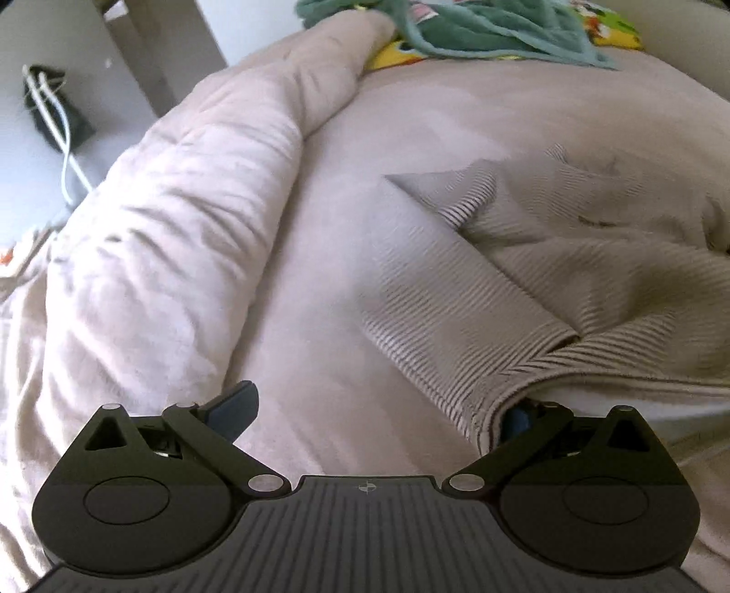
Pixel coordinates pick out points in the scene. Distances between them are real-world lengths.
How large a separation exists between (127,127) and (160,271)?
269.2 cm

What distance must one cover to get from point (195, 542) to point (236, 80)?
648 mm

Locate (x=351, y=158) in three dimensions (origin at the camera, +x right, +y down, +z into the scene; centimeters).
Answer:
(-2.9, -21.1, 45.2)

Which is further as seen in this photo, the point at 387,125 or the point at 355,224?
the point at 387,125

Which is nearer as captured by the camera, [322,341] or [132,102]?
[322,341]

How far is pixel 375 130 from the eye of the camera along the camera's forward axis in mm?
499

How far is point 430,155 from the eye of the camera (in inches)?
15.80

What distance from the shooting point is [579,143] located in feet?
1.120

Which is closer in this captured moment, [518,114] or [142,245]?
[142,245]

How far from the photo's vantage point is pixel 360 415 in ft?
0.696

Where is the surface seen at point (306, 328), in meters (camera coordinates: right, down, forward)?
(-0.054, 0.019, 0.274)

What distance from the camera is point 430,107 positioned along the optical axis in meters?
0.511

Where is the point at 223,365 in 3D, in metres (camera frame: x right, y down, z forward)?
(-0.125, 0.050, 0.261)

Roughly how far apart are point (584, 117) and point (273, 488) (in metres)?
0.574

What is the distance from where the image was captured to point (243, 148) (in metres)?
0.365

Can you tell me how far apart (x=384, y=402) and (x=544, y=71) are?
2.495ft

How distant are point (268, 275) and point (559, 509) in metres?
0.326

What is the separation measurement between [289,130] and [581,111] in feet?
1.498

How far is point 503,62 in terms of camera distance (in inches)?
24.62

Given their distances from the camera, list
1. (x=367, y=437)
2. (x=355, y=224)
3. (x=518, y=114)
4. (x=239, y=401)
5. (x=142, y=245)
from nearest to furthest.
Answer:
(x=239, y=401)
(x=367, y=437)
(x=142, y=245)
(x=355, y=224)
(x=518, y=114)

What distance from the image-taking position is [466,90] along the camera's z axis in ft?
1.754

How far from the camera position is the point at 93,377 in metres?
0.184

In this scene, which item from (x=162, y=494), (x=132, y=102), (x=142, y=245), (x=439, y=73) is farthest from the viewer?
(x=132, y=102)
